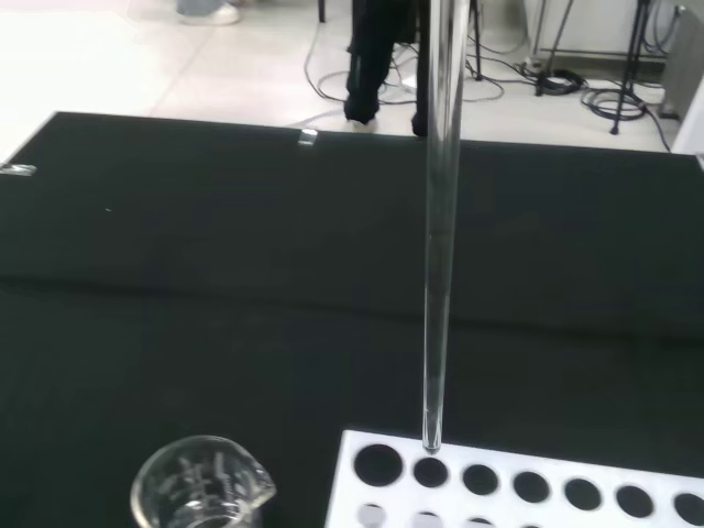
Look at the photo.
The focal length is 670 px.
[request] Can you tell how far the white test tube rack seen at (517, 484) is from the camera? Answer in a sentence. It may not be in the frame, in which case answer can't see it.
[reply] The range from the camera to the white test tube rack seen at (517, 484) is 39.8 cm.
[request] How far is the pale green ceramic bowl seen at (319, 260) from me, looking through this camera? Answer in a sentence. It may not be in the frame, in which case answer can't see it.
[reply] can't see it
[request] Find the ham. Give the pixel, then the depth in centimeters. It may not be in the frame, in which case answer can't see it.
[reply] can't see it
